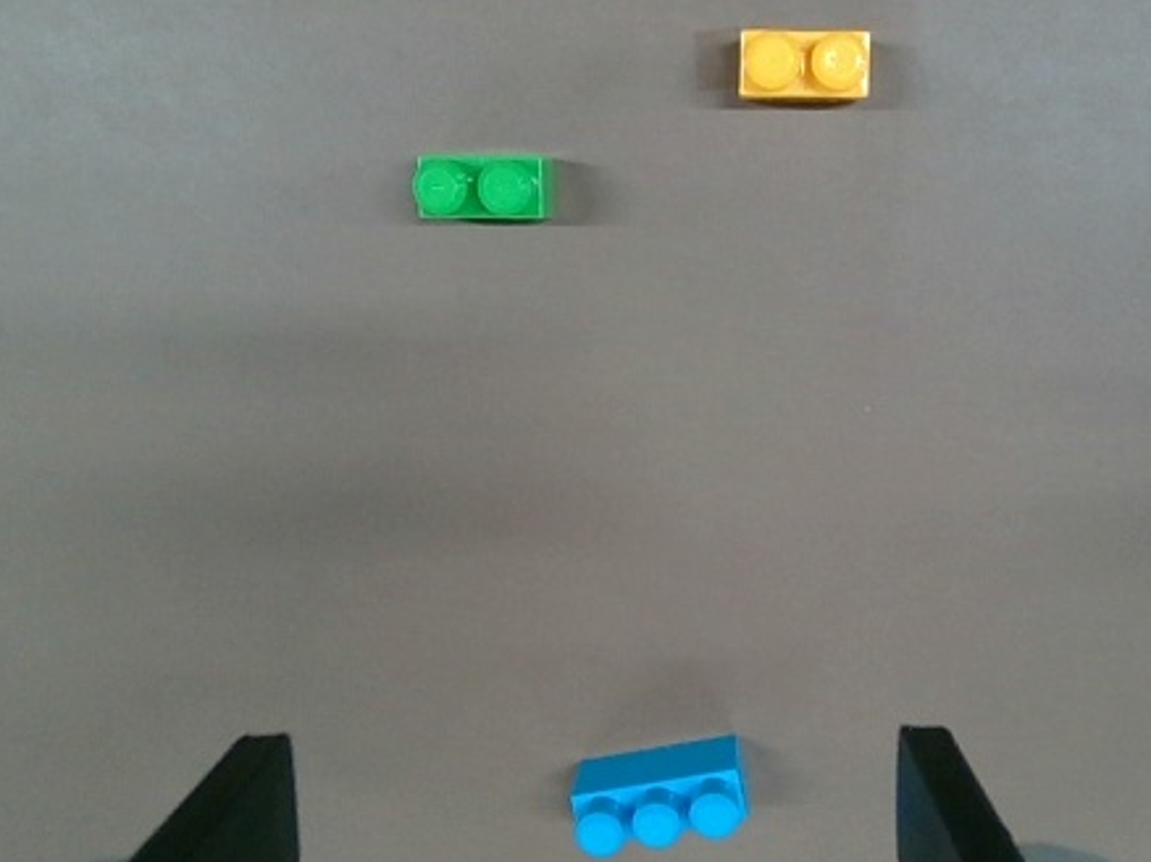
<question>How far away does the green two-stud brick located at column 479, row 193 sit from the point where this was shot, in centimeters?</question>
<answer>49.2 centimeters</answer>
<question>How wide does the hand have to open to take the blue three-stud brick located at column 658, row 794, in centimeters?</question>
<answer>5.4 centimeters</answer>
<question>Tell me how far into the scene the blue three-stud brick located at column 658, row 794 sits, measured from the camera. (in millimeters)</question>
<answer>552 millimeters</answer>
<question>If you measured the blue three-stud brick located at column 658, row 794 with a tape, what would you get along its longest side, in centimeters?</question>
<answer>9.8 centimeters</answer>
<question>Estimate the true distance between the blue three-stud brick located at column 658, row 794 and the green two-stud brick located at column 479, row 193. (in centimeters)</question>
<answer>33.4 centimeters</answer>
